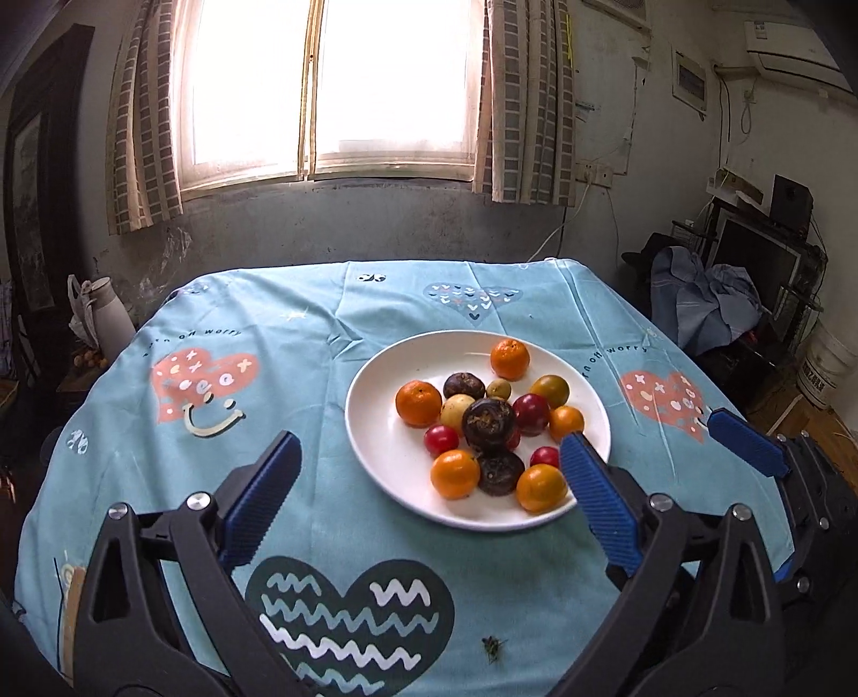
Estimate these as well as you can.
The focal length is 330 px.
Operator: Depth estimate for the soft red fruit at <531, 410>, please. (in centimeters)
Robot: ~29.2 cm
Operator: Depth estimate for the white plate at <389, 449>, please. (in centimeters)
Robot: ~28.2 cm
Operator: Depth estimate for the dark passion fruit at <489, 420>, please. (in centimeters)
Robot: ~25.8 cm
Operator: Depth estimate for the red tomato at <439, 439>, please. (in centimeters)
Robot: ~27.1 cm
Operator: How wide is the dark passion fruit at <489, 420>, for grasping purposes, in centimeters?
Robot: ~4.4 cm
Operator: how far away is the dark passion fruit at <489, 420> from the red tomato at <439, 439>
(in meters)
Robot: ~0.047 m
